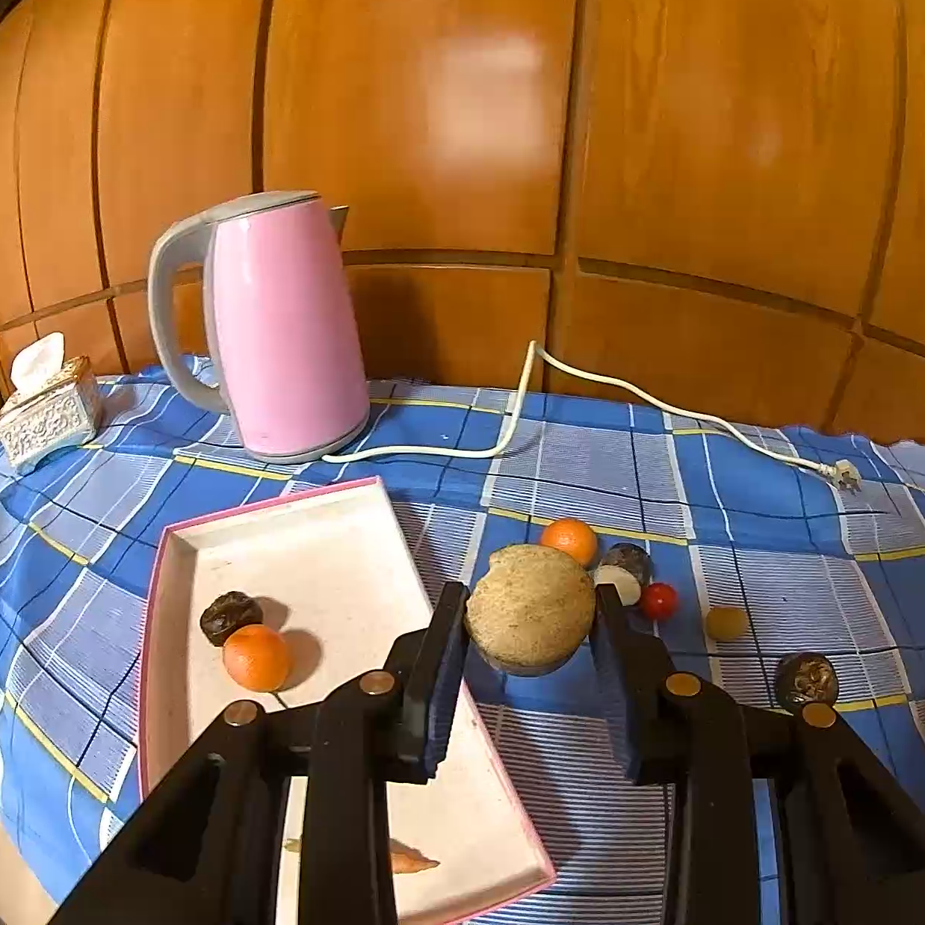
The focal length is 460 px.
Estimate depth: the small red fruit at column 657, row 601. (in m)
0.282

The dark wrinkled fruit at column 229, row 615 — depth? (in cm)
22.0

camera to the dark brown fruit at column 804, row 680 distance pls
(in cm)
22.5

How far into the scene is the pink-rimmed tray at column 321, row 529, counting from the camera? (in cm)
32.2

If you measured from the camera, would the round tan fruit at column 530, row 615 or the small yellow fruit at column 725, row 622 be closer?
round tan fruit

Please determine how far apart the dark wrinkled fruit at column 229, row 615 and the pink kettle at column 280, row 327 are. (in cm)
22.7

